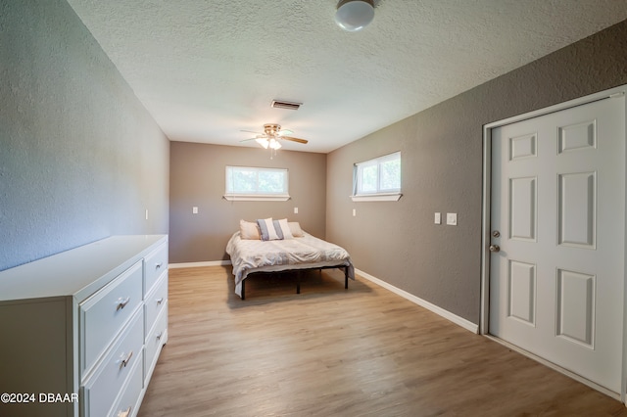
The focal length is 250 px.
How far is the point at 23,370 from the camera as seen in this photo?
72cm

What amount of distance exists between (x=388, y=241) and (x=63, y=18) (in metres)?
3.65

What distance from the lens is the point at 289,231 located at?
468cm

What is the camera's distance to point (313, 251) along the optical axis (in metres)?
3.50

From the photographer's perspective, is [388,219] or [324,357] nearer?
[324,357]

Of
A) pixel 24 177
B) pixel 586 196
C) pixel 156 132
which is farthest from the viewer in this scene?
pixel 156 132

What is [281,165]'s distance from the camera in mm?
5266

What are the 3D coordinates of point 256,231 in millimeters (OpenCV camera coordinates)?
(-1042, 419, 4586)

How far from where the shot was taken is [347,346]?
2152 mm

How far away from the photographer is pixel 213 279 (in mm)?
3959

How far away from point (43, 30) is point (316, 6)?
4.61ft

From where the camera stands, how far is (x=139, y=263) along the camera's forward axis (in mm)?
1385

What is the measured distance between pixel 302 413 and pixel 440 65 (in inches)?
105

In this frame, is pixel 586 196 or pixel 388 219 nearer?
pixel 586 196

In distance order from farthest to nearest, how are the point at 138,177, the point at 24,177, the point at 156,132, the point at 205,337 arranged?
the point at 156,132, the point at 138,177, the point at 205,337, the point at 24,177

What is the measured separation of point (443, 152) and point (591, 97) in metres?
1.18

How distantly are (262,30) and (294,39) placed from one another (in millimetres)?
222

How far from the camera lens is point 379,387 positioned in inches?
65.7

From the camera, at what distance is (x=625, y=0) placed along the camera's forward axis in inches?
54.2

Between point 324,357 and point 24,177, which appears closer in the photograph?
point 24,177

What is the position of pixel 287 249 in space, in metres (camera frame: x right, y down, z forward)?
(-0.37, 0.58, 3.63)

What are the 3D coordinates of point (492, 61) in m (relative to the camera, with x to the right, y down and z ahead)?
(1.41, -1.16, 1.99)

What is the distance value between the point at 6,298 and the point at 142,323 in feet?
2.83
